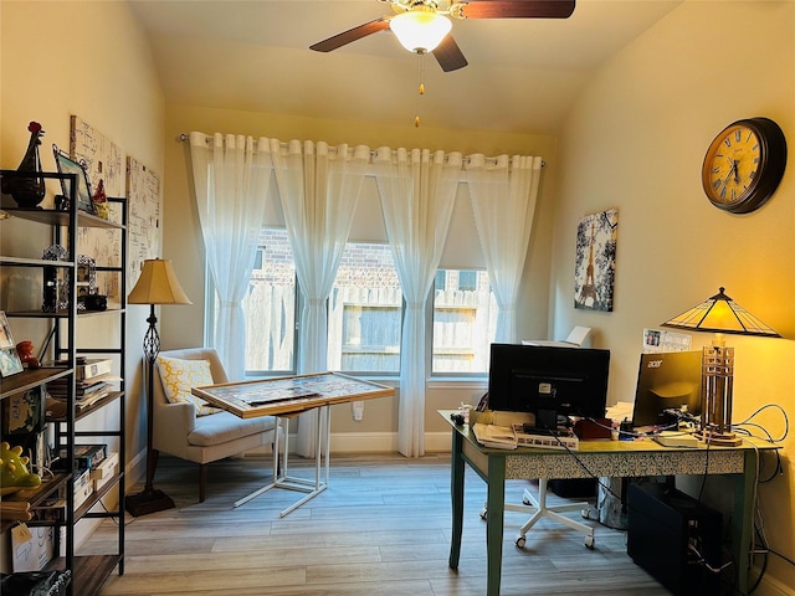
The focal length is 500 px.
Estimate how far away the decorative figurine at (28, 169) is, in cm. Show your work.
Opposite edges: (31, 121), (31, 208)
Real size ≈ 33.0 cm
Size in pixels = 208 - 121 = 87 px
Depth = focal length * real size / size in pixels = 500 * 33.0 / 87 = 189.7 cm
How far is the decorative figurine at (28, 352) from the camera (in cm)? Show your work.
Opposite edges: (23, 340), (31, 368)
Real size ≈ 11.0 cm
Size in pixels = sqrt((31 - 23)^2 + (368 - 340)^2) = 29 px
Depth = focal length * real size / size in pixels = 500 * 11.0 / 29 = 189.7 cm
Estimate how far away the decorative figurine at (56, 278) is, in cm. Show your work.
Opposite edges: (55, 244), (55, 312)
Real size ≈ 29.1 cm
Size in pixels = 312 - 244 = 68 px
Depth = focal length * real size / size in pixels = 500 * 29.1 / 68 = 214.0 cm
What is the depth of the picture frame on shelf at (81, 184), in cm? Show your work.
Opposite edges: (54, 144), (94, 214)
Real size ≈ 35.3 cm
Size in pixels = sqrt((94 - 54)^2 + (214 - 144)^2) = 81 px
Depth = focal length * real size / size in pixels = 500 * 35.3 / 81 = 217.9 cm
